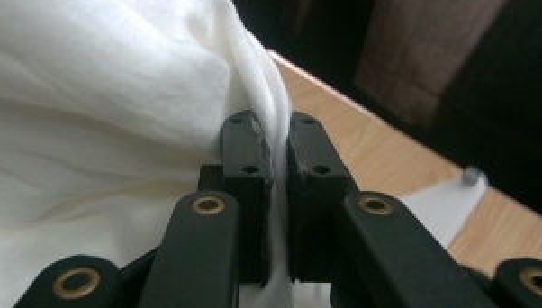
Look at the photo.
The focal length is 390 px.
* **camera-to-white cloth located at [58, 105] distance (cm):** 11.9
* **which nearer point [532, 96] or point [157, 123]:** point [157, 123]
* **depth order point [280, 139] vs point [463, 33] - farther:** point [463, 33]
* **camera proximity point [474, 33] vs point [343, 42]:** point [474, 33]
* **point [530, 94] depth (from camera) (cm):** 111.3
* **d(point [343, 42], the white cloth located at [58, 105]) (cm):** 142.4
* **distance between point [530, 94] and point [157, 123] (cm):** 124.4
